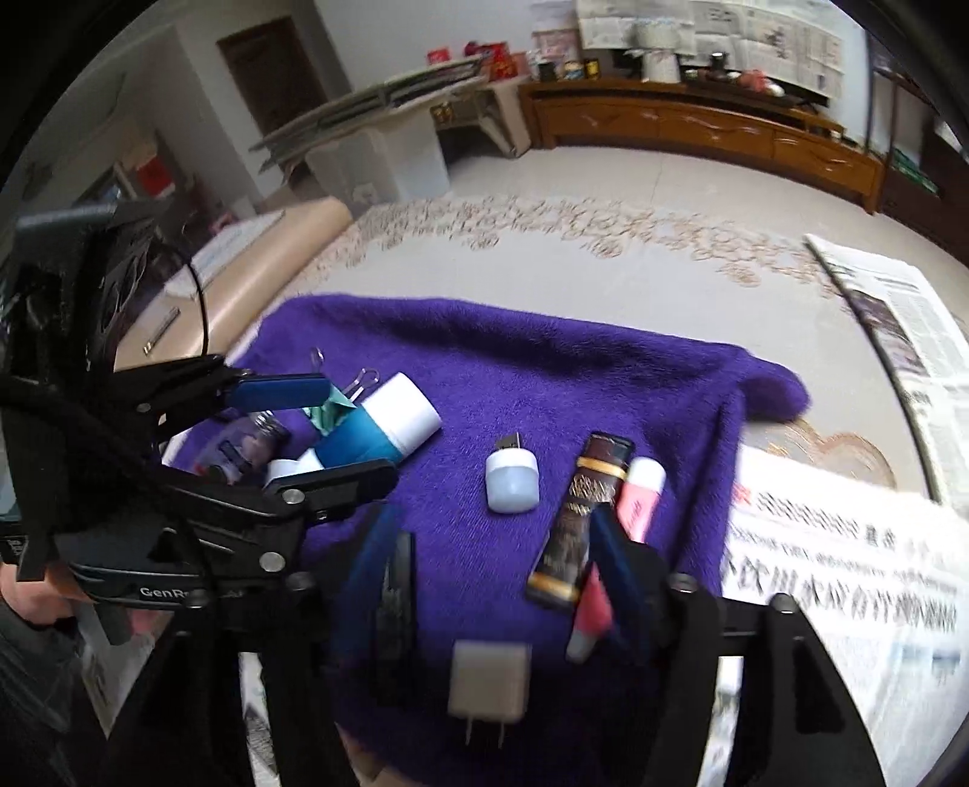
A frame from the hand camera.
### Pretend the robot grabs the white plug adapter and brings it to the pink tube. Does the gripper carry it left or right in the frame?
Right

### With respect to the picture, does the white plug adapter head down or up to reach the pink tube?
Up

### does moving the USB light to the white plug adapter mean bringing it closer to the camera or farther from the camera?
Closer

